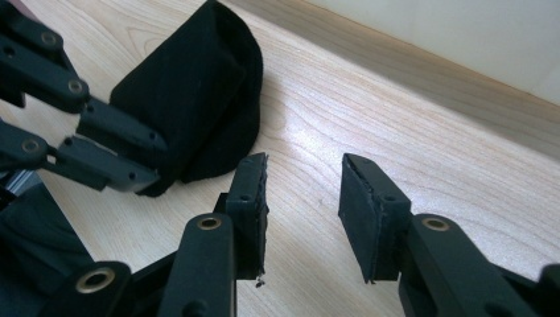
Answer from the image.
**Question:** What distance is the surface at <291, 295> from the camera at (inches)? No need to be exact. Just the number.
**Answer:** 5

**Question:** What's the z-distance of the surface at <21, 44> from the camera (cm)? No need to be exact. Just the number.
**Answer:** 12

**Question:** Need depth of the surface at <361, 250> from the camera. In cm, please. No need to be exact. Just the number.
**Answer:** 8

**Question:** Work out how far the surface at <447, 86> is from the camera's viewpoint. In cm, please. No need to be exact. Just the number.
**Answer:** 14

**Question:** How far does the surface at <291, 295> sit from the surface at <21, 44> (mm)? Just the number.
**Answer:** 158

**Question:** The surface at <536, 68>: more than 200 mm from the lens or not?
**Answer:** no

